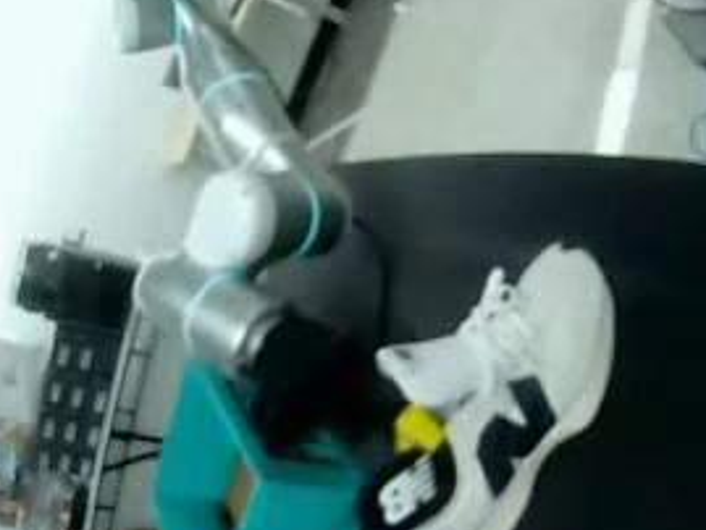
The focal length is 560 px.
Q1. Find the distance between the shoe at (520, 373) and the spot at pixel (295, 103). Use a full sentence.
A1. A string stretched from the shoe at (520, 373) to the spot at pixel (295, 103) would measure 3290 mm.

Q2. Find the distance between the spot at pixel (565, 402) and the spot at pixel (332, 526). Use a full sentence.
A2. The spot at pixel (565, 402) and the spot at pixel (332, 526) sit about 331 mm from each other.

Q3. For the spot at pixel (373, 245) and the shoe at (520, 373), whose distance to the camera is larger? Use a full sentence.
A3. Looking at the spot at pixel (373, 245) and the shoe at (520, 373), the one further back is the spot at pixel (373, 245).

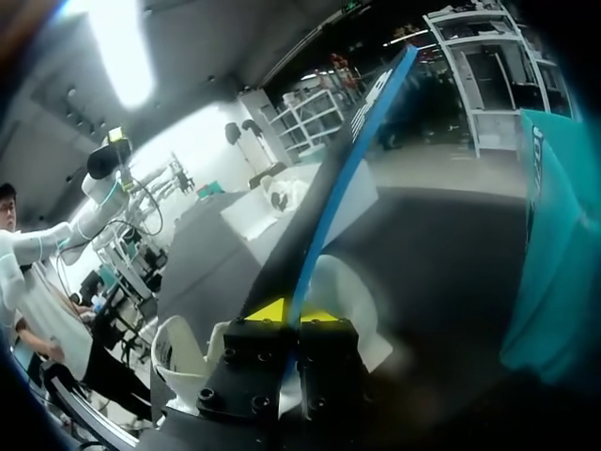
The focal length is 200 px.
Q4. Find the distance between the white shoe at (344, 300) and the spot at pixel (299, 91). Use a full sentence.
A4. A string stretched from the white shoe at (344, 300) to the spot at pixel (299, 91) would measure 4480 mm.

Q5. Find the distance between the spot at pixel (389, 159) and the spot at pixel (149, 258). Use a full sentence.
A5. The spot at pixel (389, 159) and the spot at pixel (149, 258) sit about 4538 mm from each other.

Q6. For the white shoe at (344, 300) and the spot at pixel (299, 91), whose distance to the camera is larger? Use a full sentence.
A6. Looking at the white shoe at (344, 300) and the spot at pixel (299, 91), the one further back is the spot at pixel (299, 91).

